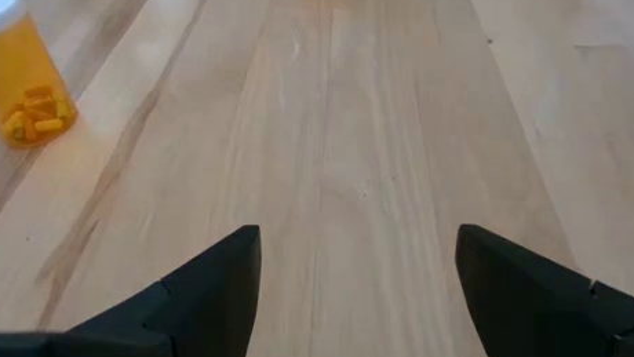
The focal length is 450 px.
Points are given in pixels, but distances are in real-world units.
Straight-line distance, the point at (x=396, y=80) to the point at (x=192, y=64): 12.1 cm.
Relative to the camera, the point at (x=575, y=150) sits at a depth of 19.9 cm.
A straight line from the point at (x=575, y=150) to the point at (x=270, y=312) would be 15.1 cm long.
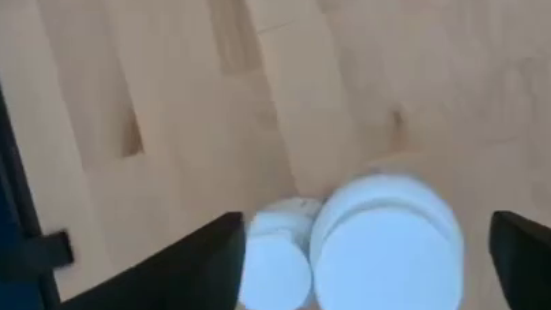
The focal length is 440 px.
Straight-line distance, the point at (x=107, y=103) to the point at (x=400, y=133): 19.7 cm.
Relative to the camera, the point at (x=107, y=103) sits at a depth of 31.4 cm.
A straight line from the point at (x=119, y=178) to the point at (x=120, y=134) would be 3.0 cm long.
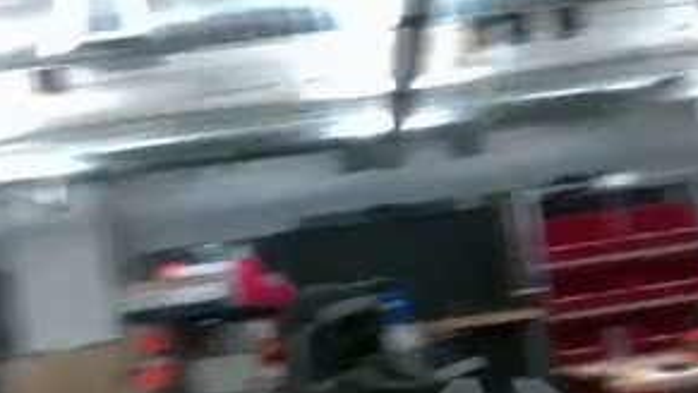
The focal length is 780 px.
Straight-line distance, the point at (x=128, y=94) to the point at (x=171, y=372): 224.9 cm.
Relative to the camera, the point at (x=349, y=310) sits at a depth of 64.1 cm.
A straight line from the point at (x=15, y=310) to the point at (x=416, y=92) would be 261.5 cm long.
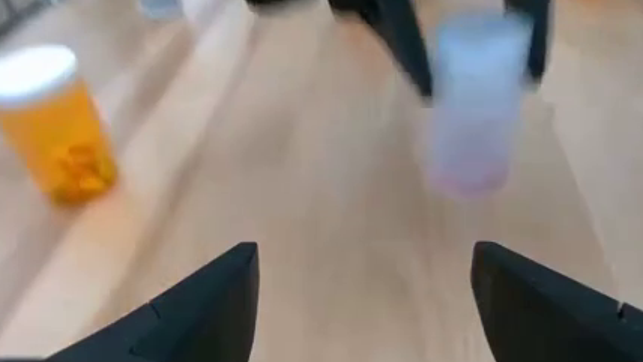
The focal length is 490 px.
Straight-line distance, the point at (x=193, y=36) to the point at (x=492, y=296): 34.6 cm.
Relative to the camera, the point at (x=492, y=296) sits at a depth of 9.6 cm.
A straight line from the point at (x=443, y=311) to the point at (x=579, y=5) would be 31.4 cm long.
